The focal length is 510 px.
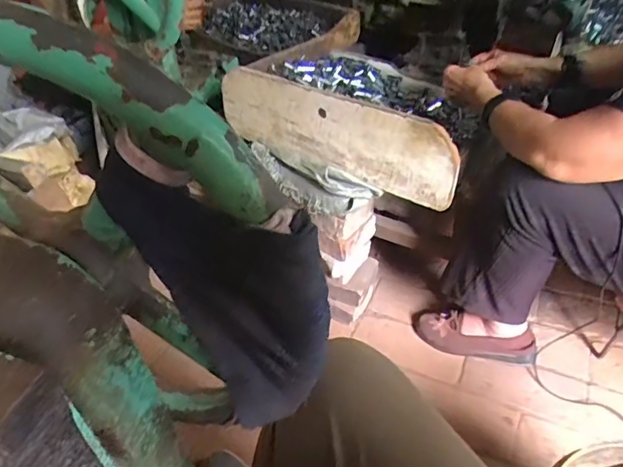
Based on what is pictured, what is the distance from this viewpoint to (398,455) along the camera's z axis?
510 mm

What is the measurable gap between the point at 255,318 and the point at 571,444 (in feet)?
2.847

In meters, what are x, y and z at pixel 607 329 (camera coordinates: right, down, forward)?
(0.620, 0.202, 1.067)

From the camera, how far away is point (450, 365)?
3.463 feet

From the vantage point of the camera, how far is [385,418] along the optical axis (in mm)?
521

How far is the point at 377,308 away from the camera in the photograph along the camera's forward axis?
47.04 inches

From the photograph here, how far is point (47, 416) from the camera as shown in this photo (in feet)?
0.711

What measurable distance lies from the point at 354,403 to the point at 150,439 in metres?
0.224

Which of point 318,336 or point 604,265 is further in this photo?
point 604,265

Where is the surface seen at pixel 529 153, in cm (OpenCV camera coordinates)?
(31.8, -11.6, 73.9)

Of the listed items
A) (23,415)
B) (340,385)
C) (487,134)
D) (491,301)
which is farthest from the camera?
(491,301)

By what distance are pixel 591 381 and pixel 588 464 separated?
1.294ft

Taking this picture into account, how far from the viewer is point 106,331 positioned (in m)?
0.311

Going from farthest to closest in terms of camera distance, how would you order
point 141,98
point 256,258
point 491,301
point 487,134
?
point 491,301, point 487,134, point 256,258, point 141,98

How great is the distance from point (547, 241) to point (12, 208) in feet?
2.416

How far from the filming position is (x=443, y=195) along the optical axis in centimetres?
83.8

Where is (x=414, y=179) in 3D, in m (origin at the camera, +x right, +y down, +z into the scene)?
(0.173, -0.091, 0.851)

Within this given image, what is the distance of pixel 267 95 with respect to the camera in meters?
0.899

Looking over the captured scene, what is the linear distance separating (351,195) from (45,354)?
2.142 ft

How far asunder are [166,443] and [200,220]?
8.67 inches

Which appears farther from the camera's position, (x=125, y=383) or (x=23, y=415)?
(x=125, y=383)

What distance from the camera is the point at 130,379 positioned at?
0.342 meters

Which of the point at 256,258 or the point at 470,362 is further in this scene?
the point at 470,362
